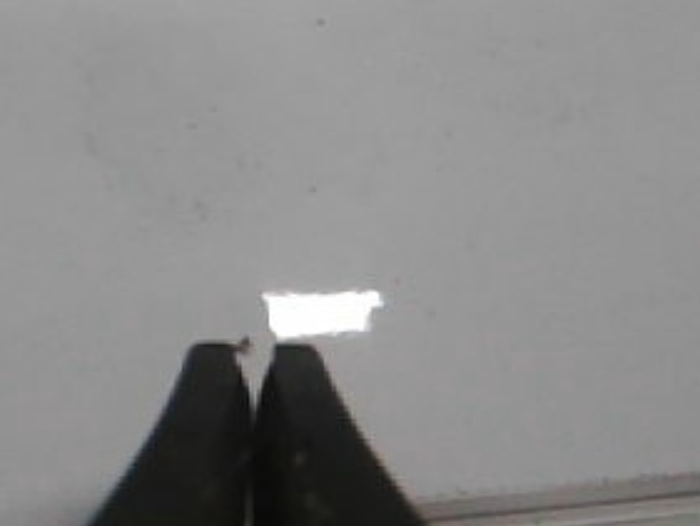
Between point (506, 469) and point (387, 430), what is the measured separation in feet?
0.06

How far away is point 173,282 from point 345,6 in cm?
4.5

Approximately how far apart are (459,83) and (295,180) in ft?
0.09

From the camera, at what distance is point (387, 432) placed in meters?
0.17

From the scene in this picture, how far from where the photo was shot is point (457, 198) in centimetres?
16.9

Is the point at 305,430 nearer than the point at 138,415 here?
Yes

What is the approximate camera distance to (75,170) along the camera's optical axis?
0.17 m

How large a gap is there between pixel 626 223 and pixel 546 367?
0.88 inches

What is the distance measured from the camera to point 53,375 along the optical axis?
167 mm

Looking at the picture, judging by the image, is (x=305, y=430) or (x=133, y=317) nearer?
(x=305, y=430)

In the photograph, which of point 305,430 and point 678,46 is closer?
point 305,430

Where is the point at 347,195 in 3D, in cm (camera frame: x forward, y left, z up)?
(16.8, 0.0, 0.9)

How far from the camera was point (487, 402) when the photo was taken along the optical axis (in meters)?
0.17

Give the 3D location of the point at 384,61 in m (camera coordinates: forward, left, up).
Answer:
(0.167, -0.005, 0.028)

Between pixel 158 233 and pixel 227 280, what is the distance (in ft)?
0.04

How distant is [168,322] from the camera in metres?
0.17

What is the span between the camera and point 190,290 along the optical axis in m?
0.17

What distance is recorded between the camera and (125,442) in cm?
16.8

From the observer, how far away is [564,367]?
0.17 m

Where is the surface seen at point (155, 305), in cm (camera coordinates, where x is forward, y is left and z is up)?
(16.7, 2.6, -0.6)

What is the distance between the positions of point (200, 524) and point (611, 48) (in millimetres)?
108
